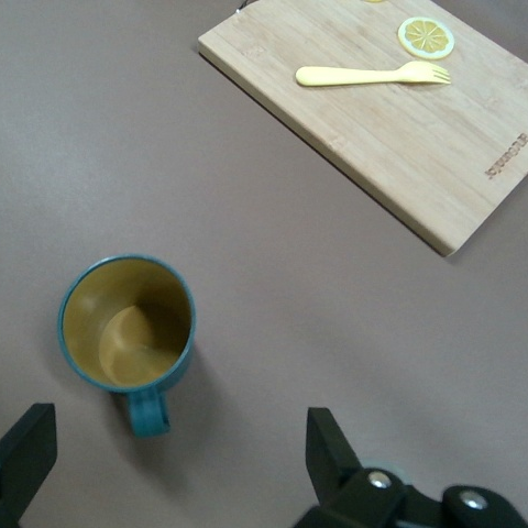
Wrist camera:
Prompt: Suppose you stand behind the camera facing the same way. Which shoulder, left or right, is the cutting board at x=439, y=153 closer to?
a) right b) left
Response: a) right

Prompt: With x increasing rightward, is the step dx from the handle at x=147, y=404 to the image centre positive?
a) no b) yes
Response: b) yes

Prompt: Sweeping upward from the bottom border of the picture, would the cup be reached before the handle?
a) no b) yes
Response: a) no

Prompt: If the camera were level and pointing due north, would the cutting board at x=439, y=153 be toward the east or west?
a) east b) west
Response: a) east

